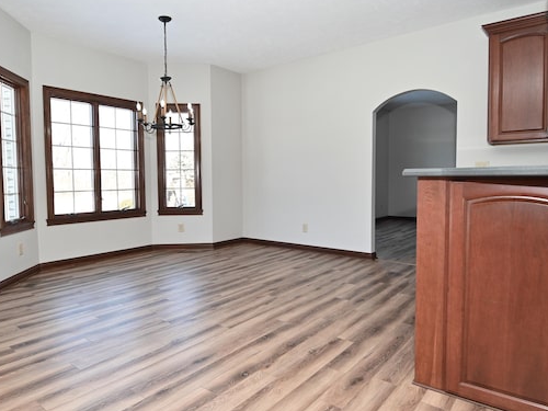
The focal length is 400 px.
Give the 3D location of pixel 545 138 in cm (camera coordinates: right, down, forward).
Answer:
(242, -60, 372)

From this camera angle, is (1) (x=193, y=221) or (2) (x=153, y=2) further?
(1) (x=193, y=221)

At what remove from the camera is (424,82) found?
4984 millimetres

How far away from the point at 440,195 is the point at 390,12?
3.11 m

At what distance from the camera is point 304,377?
2299 mm

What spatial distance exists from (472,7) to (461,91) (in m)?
0.87

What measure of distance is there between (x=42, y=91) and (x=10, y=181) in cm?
123

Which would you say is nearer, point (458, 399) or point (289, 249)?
point (458, 399)

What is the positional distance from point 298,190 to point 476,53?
9.50 ft

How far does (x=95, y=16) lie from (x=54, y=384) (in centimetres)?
374

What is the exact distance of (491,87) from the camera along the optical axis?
399 centimetres

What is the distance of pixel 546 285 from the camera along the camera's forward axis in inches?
72.1

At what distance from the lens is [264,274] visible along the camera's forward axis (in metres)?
4.70

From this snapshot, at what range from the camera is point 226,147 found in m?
6.52

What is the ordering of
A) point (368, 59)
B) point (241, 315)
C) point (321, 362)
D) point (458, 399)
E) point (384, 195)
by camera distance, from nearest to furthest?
point (458, 399)
point (321, 362)
point (241, 315)
point (368, 59)
point (384, 195)

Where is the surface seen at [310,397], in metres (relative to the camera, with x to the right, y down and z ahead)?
(0.19, 1.00, 2.10)

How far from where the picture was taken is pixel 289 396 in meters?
2.10

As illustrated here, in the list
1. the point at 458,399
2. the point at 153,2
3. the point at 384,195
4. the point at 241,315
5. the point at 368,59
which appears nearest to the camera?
the point at 458,399

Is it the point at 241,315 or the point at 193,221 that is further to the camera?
the point at 193,221

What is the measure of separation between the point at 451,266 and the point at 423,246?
16 centimetres

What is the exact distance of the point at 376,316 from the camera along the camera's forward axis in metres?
3.33

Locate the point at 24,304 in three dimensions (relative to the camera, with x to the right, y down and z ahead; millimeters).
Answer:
(-2291, 907, 3510)

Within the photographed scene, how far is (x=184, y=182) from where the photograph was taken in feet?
20.5
